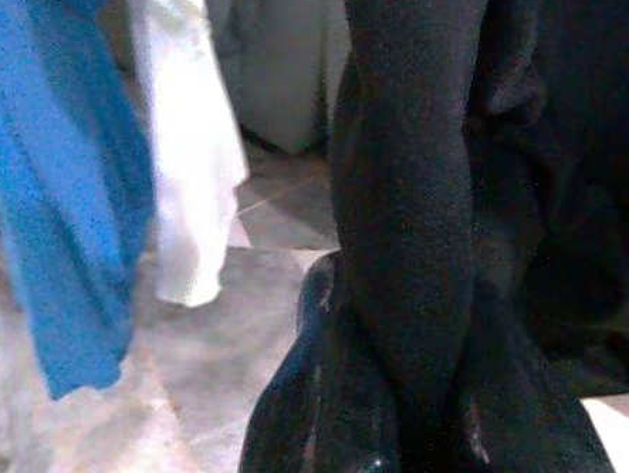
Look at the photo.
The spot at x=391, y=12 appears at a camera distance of 0.063m.
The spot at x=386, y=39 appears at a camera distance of 0.063m.
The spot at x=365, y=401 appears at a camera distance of 0.059m.
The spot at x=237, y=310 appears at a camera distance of 1.018m.
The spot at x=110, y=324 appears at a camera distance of 0.706m.
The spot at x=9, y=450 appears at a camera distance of 0.828m.
